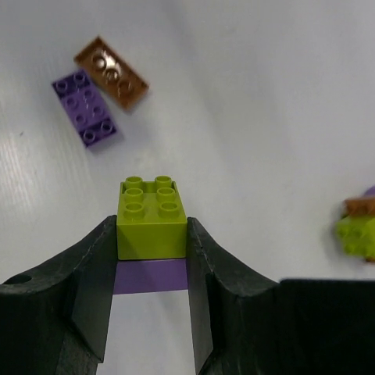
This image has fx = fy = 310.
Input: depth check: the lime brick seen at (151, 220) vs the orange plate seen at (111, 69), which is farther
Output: The orange plate, it's more distant.
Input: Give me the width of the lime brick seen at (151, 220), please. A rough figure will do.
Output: 3 cm, roughly.
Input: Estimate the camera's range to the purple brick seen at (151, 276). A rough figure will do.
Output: About 14 cm from the camera.
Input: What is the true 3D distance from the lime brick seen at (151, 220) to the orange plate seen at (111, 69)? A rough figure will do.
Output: 18 cm
